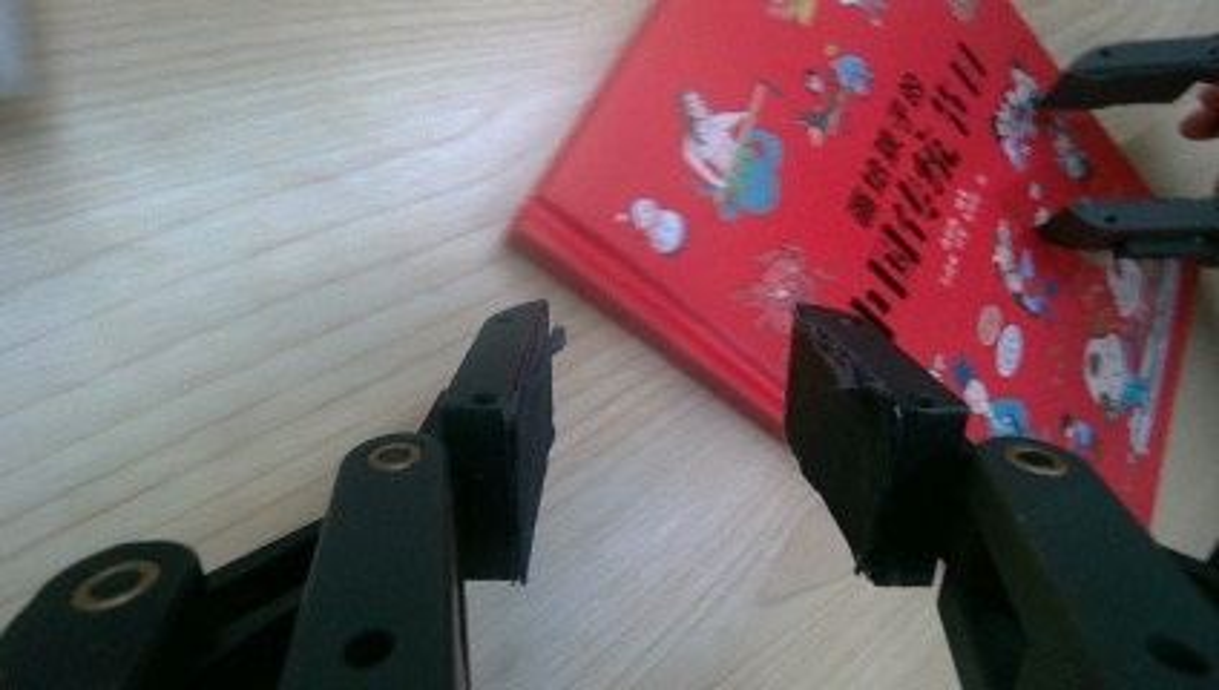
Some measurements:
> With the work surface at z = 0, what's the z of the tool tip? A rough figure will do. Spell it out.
Three centimetres.
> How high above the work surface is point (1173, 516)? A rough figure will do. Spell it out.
Zero centimetres.
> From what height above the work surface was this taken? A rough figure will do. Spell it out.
Twelve centimetres.
